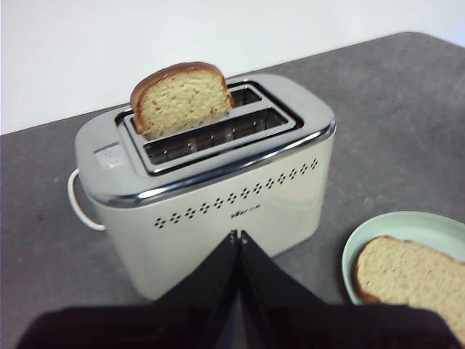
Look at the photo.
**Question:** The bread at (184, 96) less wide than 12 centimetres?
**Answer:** Yes

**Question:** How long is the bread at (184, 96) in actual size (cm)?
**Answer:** 9.7

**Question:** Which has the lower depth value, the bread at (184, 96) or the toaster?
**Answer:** toaster

